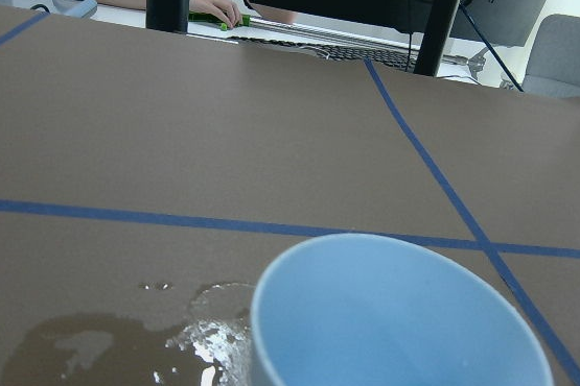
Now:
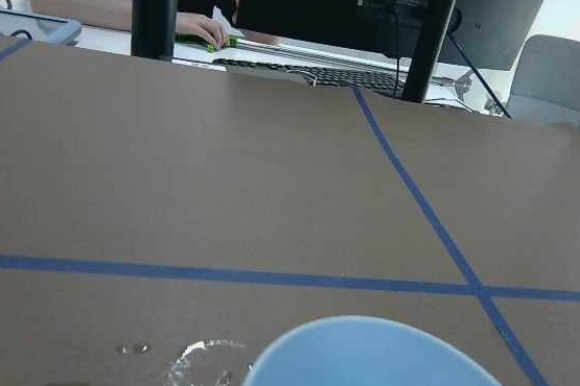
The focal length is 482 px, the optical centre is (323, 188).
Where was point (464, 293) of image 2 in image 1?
[472, 248]
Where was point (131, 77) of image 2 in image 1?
[147, 48]
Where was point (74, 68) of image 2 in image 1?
[92, 39]
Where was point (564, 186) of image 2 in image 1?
[576, 155]
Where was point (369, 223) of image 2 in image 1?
[380, 184]
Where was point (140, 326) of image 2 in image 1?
[161, 266]
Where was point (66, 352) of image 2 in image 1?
[93, 286]
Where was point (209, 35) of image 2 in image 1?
[223, 14]
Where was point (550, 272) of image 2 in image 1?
[558, 232]
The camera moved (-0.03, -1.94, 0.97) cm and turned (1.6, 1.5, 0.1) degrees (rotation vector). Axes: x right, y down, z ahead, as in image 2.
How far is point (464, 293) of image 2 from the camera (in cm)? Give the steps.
Match in image 1: (472, 248)
Lens distortion: small
Corrected for the turn = (472, 248) rotated by (-1.6, -1.5, -0.1) degrees = (459, 261)
Shift in y = 261 − 293 = -32 px
Pixels from centre = 261 − 188 = 73 px
Depth = (focal length × move down − pixels from centre × move ahead) / shift = (482 × (-1.94) − 73 × 0.97) / (-32) = (-935.08 − 70.81) / (-32) = -1005.89 / (-32) = 31.4 cm
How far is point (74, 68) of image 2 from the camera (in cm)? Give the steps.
Match in image 1: (92, 39)
Lens distortion: small
Corrected for the turn = (92, 39) rotated by (-1.6, -1.5, -0.1) degrees = (78, 52)
Shift in y = 52 − 68 = -16 px
Pixels from centre = 52 − 188 = -136 px
Depth = (focal length × move down − pixels from centre × move ahead) / shift = (482 × (-1.94) − (-136) × 0.97) / (-16) = (-935.08 − (-131.92)) / (-16) = -803.16 / (-16) = 50.2 cm
